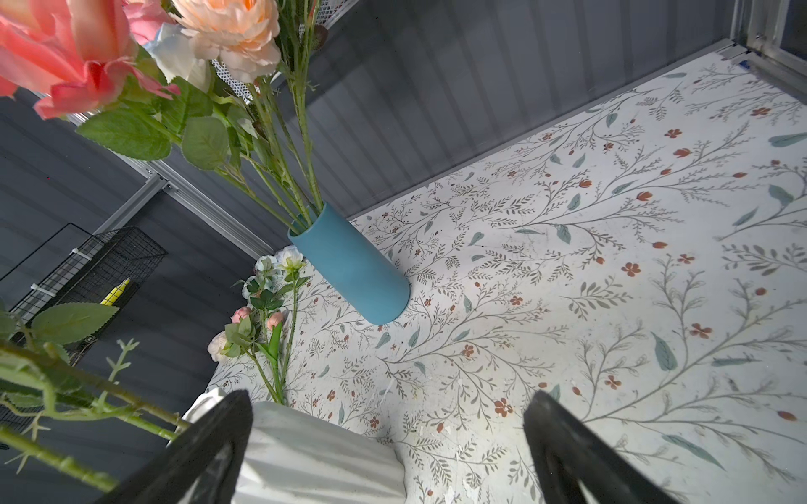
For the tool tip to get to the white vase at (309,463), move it 6.5 cm to the left, 17.2 cm down and 7.4 cm forward.
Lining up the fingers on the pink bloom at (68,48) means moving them 15.1 cm to the left and 10.6 cm up.
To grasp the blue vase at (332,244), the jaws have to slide left.
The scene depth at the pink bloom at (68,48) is 13.5 cm.
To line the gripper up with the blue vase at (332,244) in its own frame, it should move 7.3 cm to the left and 8.4 cm down.
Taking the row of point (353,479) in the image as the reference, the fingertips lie above it.
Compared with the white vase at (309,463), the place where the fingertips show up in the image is higher.
